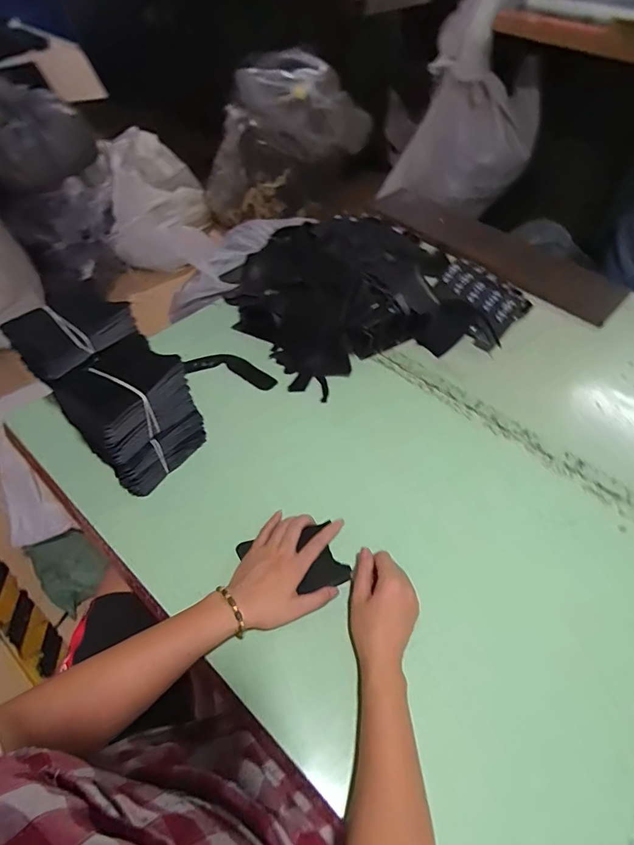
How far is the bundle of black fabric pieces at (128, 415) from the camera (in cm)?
59.6
